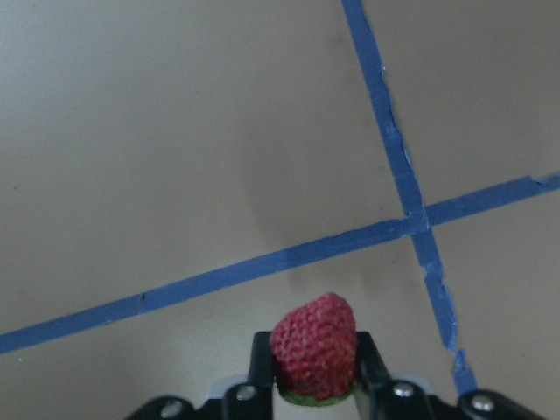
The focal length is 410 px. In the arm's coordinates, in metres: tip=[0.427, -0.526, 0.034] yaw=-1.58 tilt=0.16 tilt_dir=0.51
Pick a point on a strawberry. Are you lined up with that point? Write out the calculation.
Strawberry: at (313, 343)
Going straight down, the gripper lands at: (311, 357)
Gap right in the image: about 0.002 m
Gap up in the image: about 0.013 m
Image right, in the arm's axes = (cos(yaw), sin(yaw)) = (cos(-1.58), sin(-1.58)) = (-0.009, -1.000)
Image up, in the arm's axes = (-sin(yaw), cos(yaw)) = (1.000, -0.009)
Move = gap right * image right + gap up * image up = 0.002 * (-0.009, -1.000) + 0.013 * (1.000, -0.009) = (0.013, -0.002) m
New position = tip + move = (0.427, -0.526) + (0.013, -0.002) = (0.440, -0.528) m
Distance to move = sqrt(0.013^2 + (-0.002)^2) = 0.013 m
Lined up (within 0.02 m)? 0.013 < 0.02, so yes
